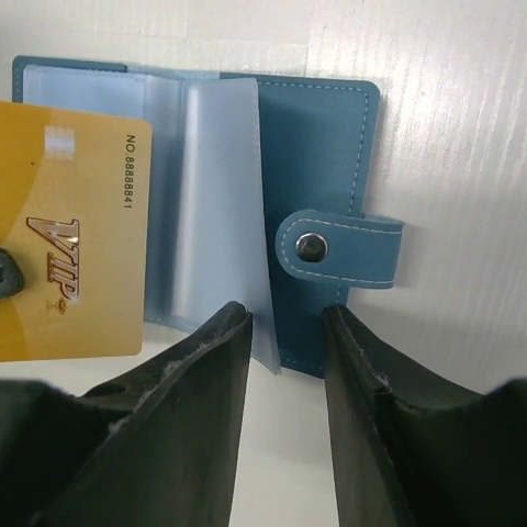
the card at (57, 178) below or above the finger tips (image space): above
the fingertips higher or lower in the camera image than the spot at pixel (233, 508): higher
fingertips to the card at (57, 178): 8.4cm
